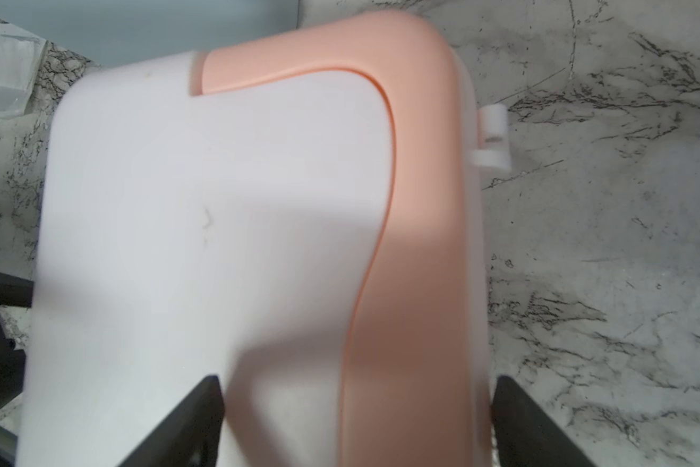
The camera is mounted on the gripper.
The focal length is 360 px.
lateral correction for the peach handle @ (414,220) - 1.3 cm right
